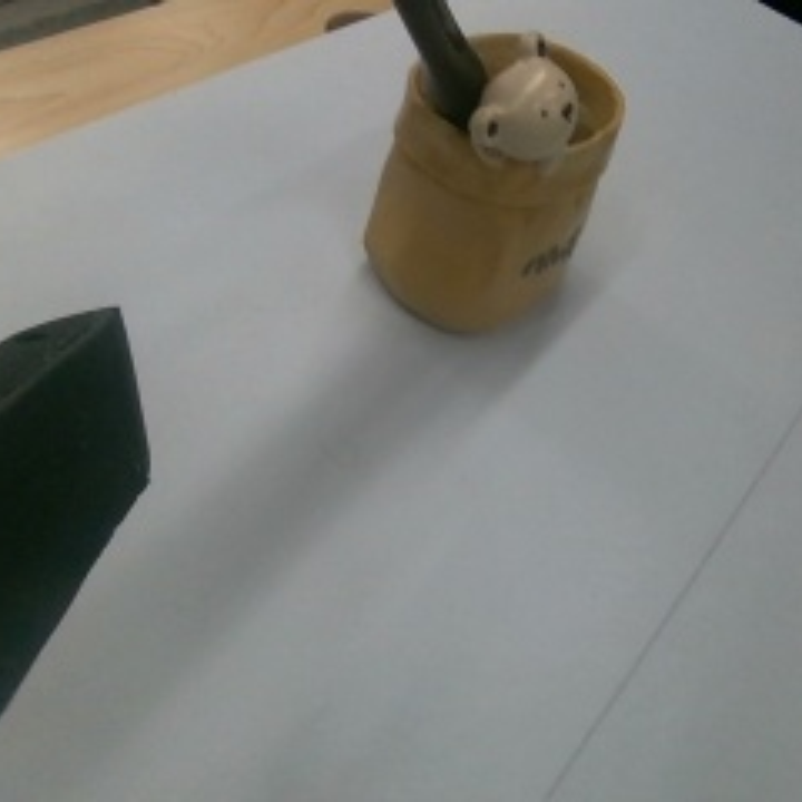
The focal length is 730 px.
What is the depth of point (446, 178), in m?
0.227
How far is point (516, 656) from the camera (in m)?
0.207
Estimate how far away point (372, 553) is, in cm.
21.8
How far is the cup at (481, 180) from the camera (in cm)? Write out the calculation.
Real size ~ 7.0 cm
Opposite edges: (392, 154), (587, 212)
Size in pixels = sqrt((587 - 392)**2 + (212 - 154)**2) = 203 px
Distance = focal length * real size / size in pixels = 730 * 7.0 / 203 = 25.2 cm
